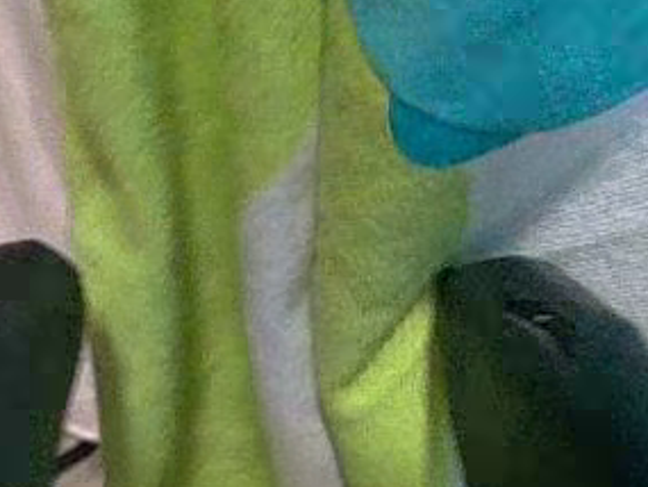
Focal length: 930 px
Guess how far the spot at <285, 244> is from the lens. Measure in centimetres.
=> Approx. 10.5 centimeters.
How far is the spot at <337, 397> from where the picture was taken in centimetres?
=> Approx. 10.0 centimeters.
How far from the camera would you say the spot at <640, 228> is in centimetres?
=> Approx. 10.0 centimeters.
Find the distance between the spot at <480, 219> and the camera. Measure in centimetres.
=> Approx. 9.5 centimeters.
Looking at this photo, what's the depth of the spot at <308, 365> in centimetres?
=> Approx. 10.3 centimeters.
